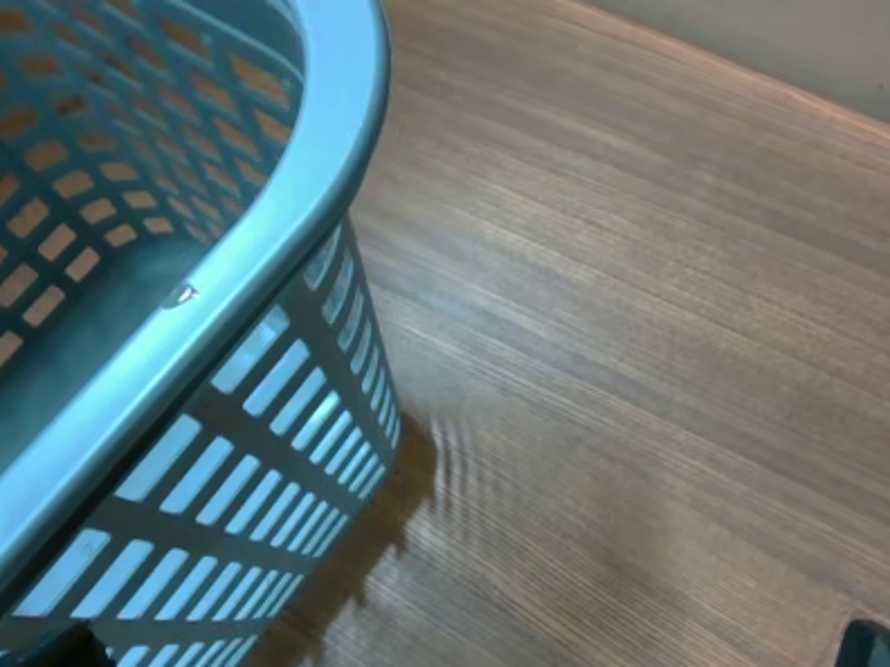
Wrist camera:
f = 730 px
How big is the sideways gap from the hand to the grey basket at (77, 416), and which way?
left by 7.7 cm
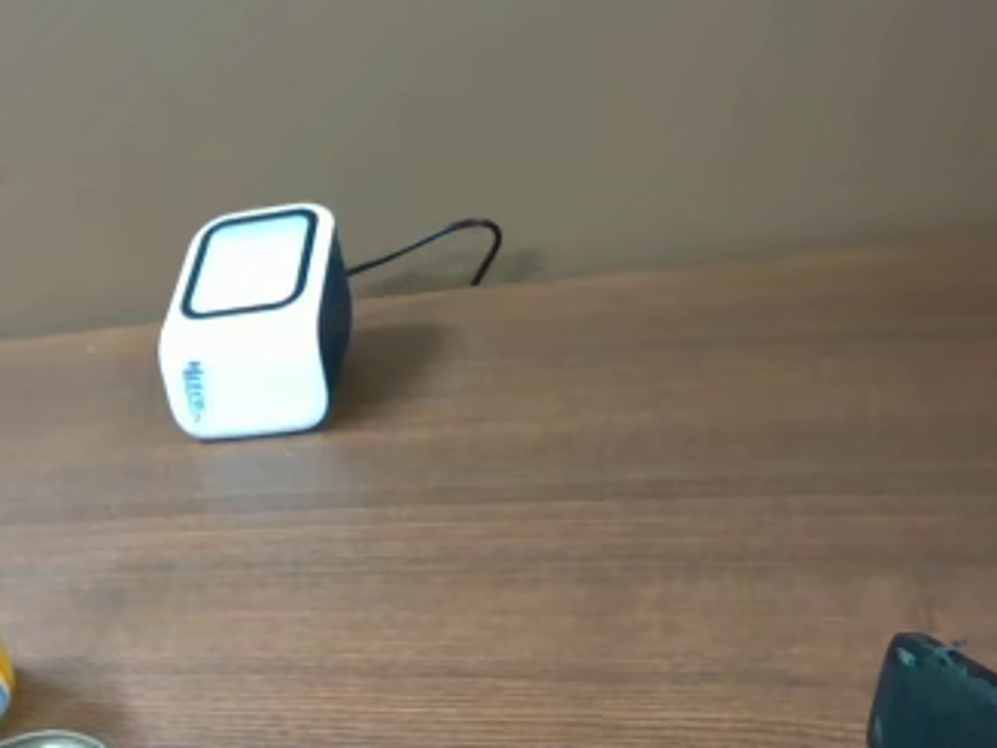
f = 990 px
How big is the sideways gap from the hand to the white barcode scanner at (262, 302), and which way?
left by 7.5 cm
